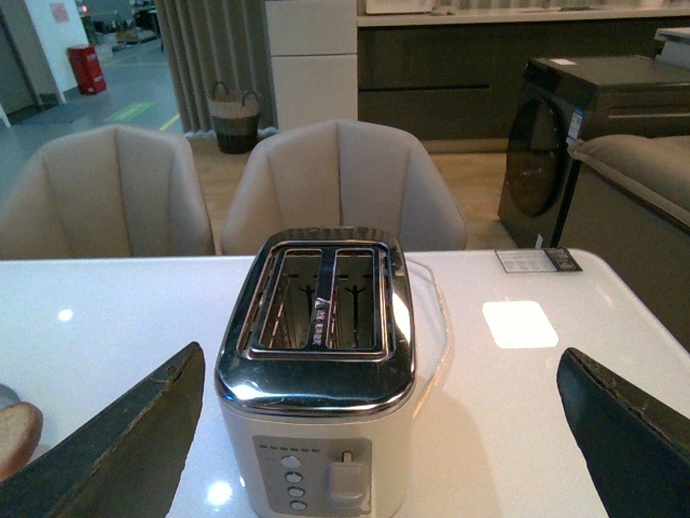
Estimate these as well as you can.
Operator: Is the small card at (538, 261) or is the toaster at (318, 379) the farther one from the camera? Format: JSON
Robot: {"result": "small card"}
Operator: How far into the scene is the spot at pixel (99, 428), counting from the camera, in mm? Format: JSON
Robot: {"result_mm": 71}
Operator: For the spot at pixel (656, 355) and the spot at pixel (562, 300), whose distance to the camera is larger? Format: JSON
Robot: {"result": "spot at pixel (562, 300)"}
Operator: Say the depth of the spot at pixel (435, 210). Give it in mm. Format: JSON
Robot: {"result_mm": 869}
